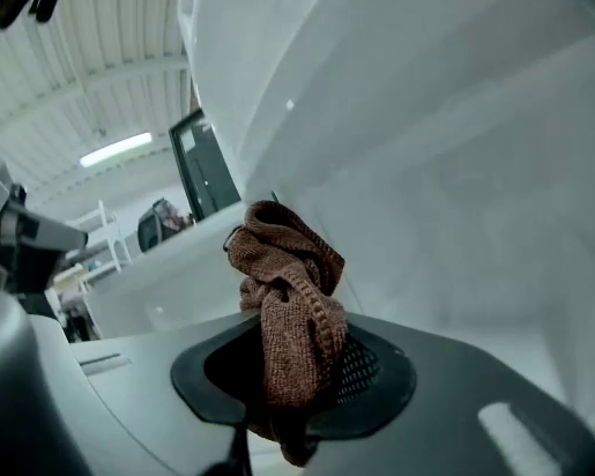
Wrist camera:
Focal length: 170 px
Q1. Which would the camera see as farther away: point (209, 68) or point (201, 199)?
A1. point (201, 199)

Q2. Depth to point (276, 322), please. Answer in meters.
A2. roughly 0.080 m

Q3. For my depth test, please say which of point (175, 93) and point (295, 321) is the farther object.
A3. point (175, 93)

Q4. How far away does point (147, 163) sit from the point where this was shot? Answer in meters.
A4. roughly 2.738 m

